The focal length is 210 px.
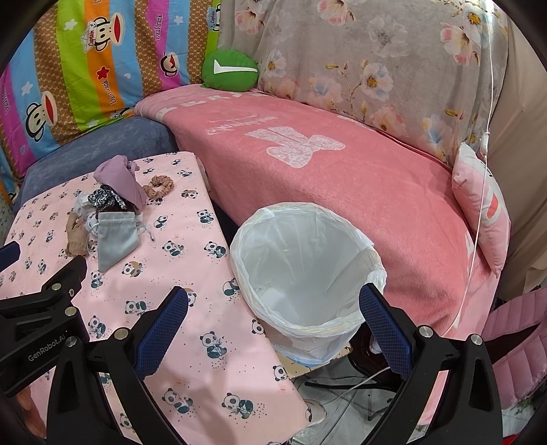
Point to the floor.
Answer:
[354,412]

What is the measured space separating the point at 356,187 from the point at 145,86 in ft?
3.65

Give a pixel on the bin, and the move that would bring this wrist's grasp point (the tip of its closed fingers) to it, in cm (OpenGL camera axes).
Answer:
(304, 270), offset (6.9, -5.9, -36.4)

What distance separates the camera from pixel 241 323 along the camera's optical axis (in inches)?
9.71

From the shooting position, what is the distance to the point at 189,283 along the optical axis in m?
0.27

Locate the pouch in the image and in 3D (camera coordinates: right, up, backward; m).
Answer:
(116,241), at (-0.246, -0.018, -0.262)

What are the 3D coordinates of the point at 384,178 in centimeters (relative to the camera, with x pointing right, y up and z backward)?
(28.8, 13.8, -49.6)

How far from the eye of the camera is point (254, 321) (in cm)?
25.1

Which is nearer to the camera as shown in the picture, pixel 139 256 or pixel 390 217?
pixel 139 256

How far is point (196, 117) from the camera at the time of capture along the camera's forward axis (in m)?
0.63

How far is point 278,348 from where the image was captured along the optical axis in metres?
0.29

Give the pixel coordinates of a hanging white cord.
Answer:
(483, 137)

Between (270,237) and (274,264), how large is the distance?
0.09m

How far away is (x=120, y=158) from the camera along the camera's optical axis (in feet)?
0.86

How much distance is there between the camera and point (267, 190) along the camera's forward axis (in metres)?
0.48

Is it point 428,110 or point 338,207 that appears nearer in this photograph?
point 338,207

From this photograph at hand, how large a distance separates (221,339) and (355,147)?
0.64m

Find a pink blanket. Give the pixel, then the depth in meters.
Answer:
(342, 178), 0.457 meters

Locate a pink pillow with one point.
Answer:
(472,191)

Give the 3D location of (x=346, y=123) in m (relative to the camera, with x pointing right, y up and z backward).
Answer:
(0.307, 0.458, -0.790)

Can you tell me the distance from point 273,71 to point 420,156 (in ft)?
2.88

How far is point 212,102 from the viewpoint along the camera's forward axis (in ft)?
2.56

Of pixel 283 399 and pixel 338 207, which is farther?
pixel 338 207
